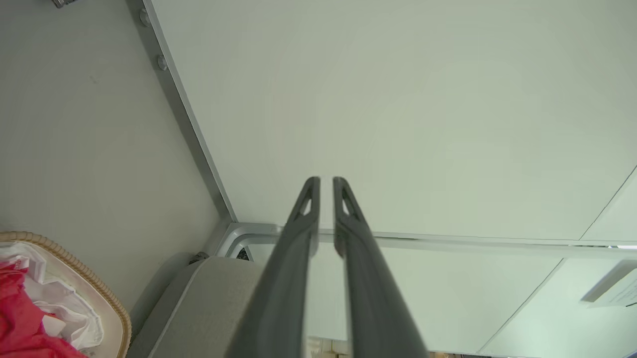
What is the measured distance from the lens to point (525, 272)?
2.488 ft

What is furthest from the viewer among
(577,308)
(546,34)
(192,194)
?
(577,308)

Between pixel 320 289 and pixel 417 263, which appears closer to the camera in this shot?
pixel 417 263

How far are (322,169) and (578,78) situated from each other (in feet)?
1.793

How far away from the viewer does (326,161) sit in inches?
25.54

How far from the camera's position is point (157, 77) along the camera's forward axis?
575 mm

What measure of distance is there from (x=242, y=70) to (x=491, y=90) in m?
0.505

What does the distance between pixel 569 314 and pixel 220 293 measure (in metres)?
1.246

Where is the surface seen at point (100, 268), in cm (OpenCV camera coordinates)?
(-42.1, 18.9, 45.0)

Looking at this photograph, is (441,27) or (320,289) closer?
(441,27)

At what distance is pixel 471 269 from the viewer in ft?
2.570

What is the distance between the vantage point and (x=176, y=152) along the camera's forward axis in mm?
648

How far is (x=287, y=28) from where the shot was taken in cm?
46.1

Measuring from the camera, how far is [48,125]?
36.6cm

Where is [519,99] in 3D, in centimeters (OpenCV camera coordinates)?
(38.7, -13.8, 45.9)

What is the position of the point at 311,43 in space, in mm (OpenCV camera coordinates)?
(-14, -249, 471)

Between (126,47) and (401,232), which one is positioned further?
(401,232)

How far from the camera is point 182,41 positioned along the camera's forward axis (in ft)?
1.636

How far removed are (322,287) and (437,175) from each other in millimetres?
672

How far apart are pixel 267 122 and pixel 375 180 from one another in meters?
0.319

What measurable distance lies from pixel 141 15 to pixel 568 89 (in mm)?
878

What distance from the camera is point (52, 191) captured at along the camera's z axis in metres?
0.375

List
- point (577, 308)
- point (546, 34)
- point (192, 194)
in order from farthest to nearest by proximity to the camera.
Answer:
point (577, 308) → point (192, 194) → point (546, 34)
